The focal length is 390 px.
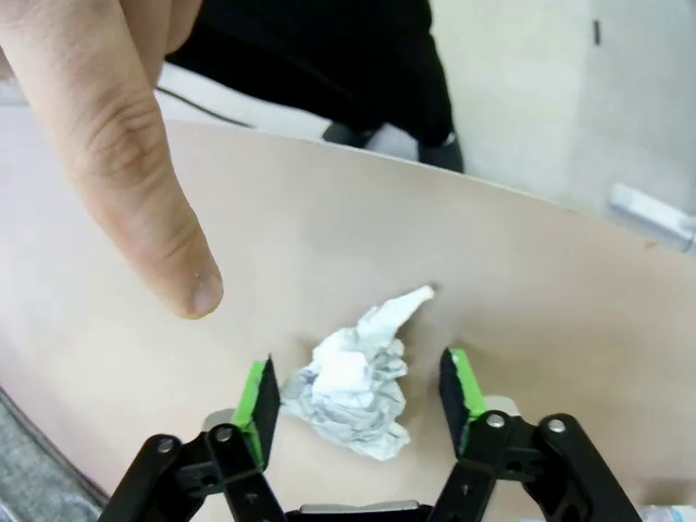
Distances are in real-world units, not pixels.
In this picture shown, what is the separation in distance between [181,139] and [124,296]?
3.76 inches

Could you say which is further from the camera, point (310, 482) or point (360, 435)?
point (310, 482)

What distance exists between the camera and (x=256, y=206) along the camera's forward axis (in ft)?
0.57

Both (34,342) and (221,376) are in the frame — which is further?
(34,342)

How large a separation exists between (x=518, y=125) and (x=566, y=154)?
0.477 feet

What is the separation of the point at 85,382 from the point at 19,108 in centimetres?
26.1

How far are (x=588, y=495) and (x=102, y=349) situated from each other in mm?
259

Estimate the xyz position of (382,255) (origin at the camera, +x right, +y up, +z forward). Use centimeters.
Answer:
(1.5, 0.8, 15.7)

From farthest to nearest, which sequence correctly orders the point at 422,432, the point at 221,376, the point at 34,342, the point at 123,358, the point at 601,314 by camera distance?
the point at 34,342 > the point at 123,358 > the point at 221,376 > the point at 422,432 > the point at 601,314

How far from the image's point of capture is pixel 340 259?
0.16 m

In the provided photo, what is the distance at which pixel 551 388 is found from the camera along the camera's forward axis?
13.8 centimetres

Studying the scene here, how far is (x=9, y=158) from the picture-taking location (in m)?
0.26

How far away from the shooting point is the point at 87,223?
21.7 cm

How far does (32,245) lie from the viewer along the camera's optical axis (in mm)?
247

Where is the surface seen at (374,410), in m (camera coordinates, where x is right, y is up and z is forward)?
(0.011, -0.050, 0.141)

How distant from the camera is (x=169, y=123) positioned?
189mm

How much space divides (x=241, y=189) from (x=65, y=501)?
27.7 cm

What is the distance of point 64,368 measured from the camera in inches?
9.44

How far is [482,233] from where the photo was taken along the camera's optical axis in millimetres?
143

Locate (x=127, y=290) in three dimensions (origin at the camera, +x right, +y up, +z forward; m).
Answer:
(-0.125, -0.009, 0.206)

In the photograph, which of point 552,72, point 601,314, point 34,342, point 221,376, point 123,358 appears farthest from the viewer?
point 552,72

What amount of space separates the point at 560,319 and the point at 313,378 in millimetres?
97
